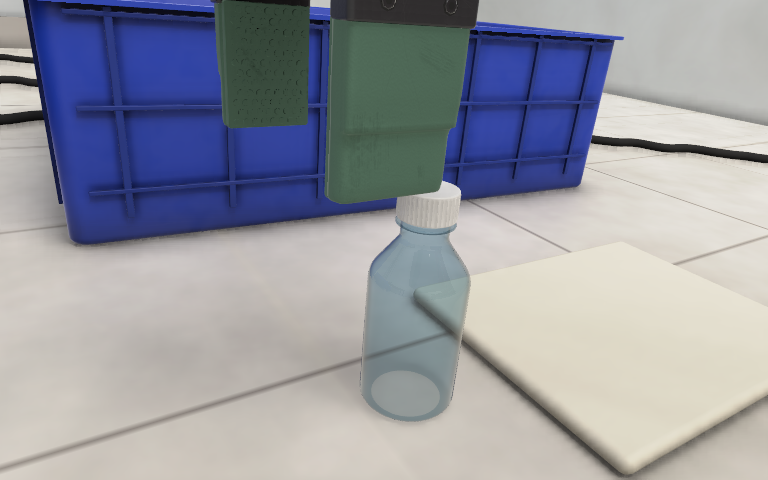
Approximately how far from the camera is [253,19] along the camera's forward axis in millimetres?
223

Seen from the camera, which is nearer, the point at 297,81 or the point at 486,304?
the point at 297,81

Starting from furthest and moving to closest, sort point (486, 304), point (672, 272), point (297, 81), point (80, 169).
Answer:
point (672, 272), point (80, 169), point (486, 304), point (297, 81)

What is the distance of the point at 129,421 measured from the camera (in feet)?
0.927

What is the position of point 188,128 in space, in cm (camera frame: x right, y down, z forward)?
(-17.0, -9.7, 46.4)

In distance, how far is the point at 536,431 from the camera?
0.984ft

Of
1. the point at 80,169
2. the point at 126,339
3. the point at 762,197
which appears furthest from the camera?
the point at 762,197

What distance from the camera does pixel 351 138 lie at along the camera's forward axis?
0.147 metres

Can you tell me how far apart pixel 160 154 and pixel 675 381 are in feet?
1.407

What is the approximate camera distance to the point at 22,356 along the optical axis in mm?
324

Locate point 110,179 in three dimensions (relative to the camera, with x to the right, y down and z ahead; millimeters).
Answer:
(-231, -51, 450)

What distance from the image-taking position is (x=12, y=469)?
250 millimetres

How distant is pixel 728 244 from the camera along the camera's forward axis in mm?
592

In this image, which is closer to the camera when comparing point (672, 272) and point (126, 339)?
point (126, 339)

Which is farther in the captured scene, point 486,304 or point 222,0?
point 486,304

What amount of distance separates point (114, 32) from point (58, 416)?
0.938 feet

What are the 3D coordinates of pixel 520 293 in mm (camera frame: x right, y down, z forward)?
(108, 42, 423)

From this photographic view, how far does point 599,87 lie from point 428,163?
24.01 inches

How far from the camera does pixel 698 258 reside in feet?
1.800

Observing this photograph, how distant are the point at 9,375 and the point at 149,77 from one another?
247 millimetres

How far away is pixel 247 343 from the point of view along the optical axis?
1.161 ft

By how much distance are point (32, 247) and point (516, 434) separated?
418 mm

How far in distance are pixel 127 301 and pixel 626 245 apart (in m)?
0.455
